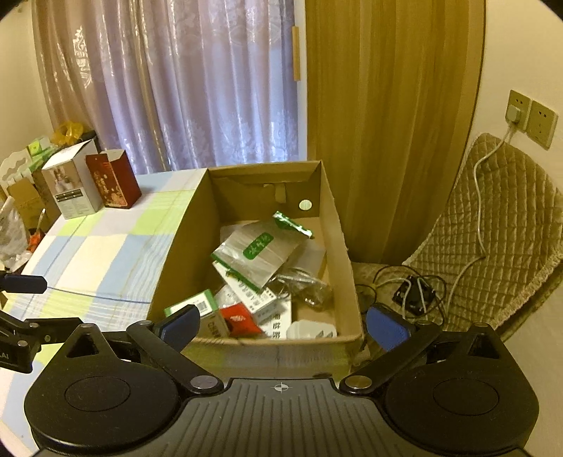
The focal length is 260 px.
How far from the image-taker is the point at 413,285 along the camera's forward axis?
0.739 meters

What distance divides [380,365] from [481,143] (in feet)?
2.328

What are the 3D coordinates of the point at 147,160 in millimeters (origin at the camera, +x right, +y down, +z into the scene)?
(-868, -545, 1511)

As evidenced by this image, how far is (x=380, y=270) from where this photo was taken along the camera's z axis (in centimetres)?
79.1

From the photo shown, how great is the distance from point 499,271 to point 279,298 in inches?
19.44

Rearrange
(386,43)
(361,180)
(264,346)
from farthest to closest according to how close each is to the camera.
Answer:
(361,180) > (386,43) > (264,346)

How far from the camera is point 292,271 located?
1.241 feet

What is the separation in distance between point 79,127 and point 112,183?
1.292 meters

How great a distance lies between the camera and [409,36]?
435 millimetres

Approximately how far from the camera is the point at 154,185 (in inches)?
26.93

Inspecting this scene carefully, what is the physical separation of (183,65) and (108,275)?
129.7 cm

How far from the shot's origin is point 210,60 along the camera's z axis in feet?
3.839

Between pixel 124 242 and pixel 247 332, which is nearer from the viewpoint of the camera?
pixel 247 332

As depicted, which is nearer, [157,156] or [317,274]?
[317,274]

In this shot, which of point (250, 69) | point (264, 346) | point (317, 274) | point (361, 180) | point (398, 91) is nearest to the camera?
point (264, 346)

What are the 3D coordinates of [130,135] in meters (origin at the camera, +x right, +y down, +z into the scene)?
(-0.960, -0.691, 1.395)

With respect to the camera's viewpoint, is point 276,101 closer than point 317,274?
No

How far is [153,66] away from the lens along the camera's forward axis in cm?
112.5

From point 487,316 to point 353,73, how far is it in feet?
2.138

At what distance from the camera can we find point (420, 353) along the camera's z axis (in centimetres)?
6.7

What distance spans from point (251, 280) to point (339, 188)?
0.523m

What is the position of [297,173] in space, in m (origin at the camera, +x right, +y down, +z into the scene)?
(0.030, -0.125, 0.459)

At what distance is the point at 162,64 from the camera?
1.142m
